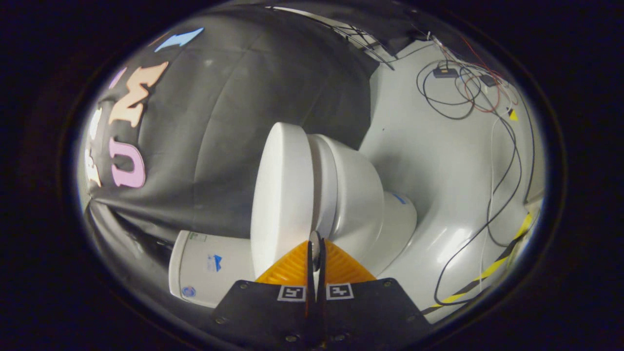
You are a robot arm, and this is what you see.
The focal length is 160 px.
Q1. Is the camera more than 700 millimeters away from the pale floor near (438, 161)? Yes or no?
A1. no

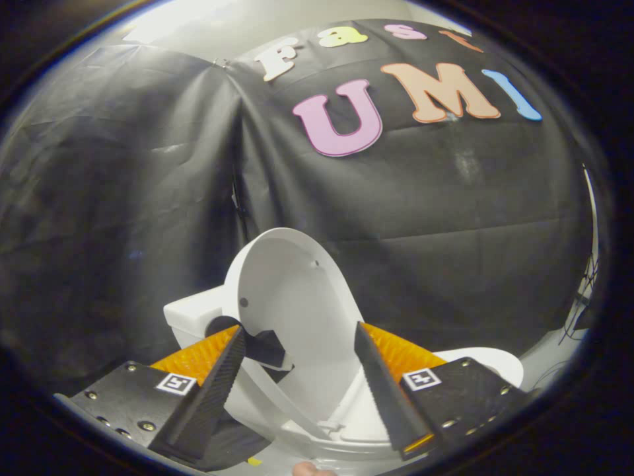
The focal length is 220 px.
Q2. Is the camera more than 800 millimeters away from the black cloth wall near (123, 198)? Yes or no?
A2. no

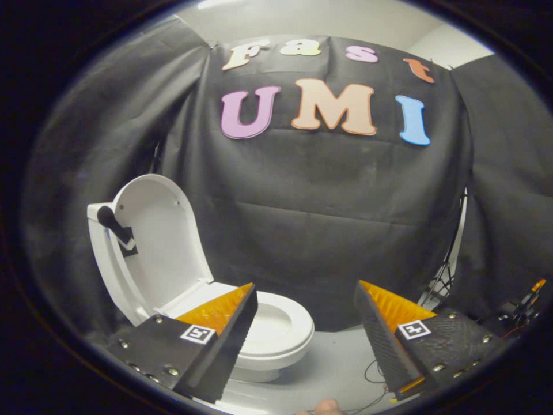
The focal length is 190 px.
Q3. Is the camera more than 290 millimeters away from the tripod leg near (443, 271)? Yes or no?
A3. yes

